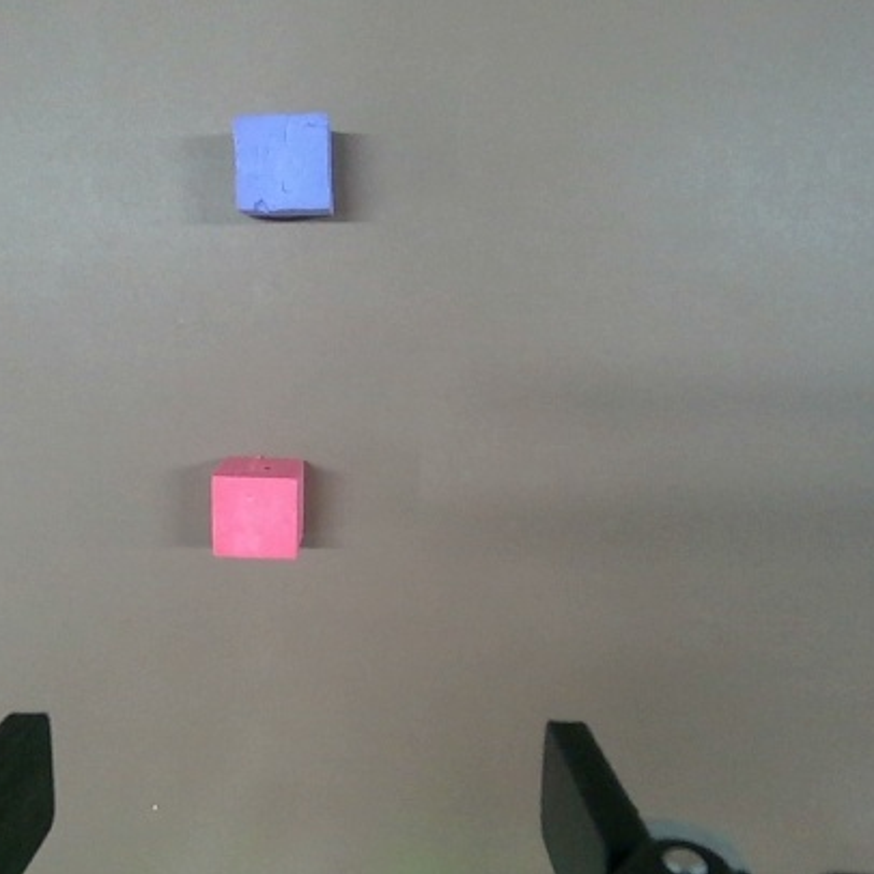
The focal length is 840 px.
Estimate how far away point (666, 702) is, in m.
0.670
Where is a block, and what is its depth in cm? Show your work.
Location: (280, 147)
Edges: (281, 115), (285, 219)
Size in pixels = sqrt((285 - 281)**2 + (219 - 115)**2) = 104 px
Real size ~ 6.4 cm
Depth = focal length * real size / size in pixels = 840 * 6.4 / 104 = 51.7 cm
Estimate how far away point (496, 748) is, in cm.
68.0
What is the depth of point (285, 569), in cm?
65.2
